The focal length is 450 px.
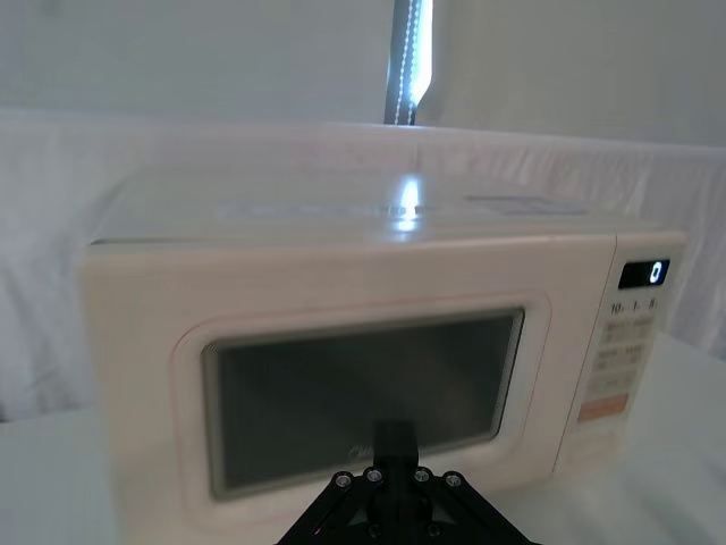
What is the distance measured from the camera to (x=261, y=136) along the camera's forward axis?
1.751 ft

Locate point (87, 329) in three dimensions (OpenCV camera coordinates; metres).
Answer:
(-0.138, 0.028, 0.220)

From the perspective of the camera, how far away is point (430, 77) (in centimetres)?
84.8

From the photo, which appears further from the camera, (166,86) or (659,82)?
(659,82)

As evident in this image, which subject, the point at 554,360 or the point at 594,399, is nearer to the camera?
the point at 554,360

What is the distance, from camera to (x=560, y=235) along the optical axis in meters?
0.321

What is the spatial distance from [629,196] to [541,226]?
65.0cm

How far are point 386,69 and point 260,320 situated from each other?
693 millimetres

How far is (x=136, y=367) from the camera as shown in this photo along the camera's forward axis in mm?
235

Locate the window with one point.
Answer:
[363, 392]

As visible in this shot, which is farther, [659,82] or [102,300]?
[659,82]

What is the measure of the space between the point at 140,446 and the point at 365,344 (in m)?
0.143

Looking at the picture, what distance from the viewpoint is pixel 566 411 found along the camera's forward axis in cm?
38.8

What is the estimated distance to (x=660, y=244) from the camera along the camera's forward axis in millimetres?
352

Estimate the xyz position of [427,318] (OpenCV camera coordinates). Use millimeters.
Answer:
(40, 30, 299)

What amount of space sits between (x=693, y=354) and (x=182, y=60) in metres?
0.912

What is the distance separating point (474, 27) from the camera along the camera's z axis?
845mm

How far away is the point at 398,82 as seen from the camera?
0.830m
